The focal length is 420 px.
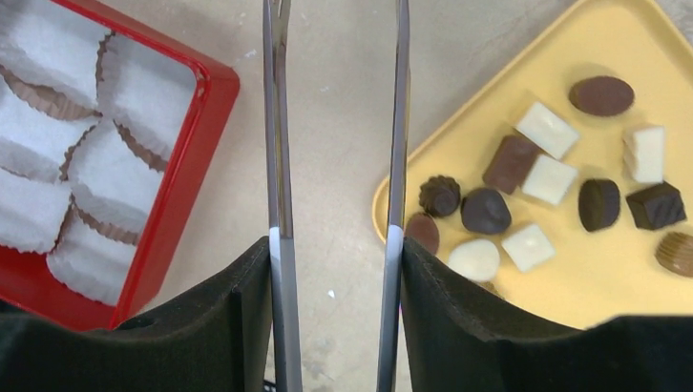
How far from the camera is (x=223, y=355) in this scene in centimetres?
7.9

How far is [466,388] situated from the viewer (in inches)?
2.67

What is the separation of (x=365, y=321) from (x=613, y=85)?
0.233 metres

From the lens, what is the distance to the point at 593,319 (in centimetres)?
30.7

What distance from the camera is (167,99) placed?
0.280 meters

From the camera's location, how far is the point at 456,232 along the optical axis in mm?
296

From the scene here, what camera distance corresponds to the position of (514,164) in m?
0.268

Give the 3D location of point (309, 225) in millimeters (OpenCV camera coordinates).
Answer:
(-27, 22, 308)

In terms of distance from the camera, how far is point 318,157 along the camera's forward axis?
29.5 centimetres

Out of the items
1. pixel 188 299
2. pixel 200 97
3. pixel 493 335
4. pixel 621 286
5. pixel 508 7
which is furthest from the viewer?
pixel 621 286

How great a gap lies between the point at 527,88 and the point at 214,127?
0.208m

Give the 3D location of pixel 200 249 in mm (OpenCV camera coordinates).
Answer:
(-113, 41, 319)

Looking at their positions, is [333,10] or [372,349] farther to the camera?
[372,349]

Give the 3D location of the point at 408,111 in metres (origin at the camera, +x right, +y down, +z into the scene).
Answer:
(0.041, -0.057, 0.280)

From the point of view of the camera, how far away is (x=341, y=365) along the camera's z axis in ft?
1.098

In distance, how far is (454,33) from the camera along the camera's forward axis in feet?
0.887

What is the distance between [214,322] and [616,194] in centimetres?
27.5

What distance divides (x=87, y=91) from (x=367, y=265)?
232 mm

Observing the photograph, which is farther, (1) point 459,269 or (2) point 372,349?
(2) point 372,349

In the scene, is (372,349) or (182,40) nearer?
(182,40)

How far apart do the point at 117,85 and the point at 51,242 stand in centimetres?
13.5

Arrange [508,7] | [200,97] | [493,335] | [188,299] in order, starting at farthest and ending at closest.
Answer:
[508,7] > [200,97] > [188,299] > [493,335]

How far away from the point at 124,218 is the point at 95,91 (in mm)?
92
